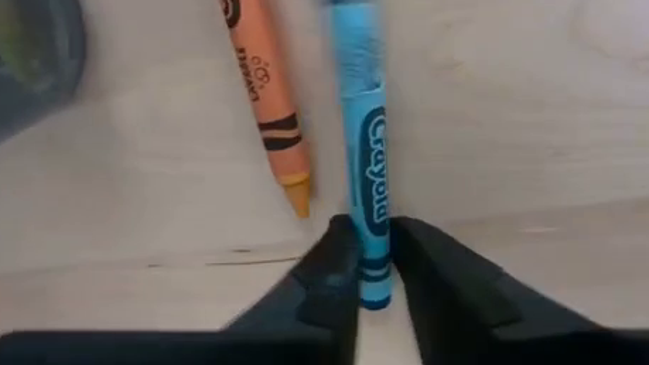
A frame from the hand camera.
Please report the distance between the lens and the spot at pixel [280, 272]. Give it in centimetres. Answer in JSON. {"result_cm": 11.8}
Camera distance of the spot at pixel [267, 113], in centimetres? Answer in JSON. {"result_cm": 9.1}
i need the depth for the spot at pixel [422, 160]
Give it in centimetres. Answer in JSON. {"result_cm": 9.5}
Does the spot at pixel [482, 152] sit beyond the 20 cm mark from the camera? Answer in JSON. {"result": false}
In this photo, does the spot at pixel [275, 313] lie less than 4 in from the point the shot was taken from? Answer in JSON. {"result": true}
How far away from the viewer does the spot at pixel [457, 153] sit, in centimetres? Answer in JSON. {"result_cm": 9.2}
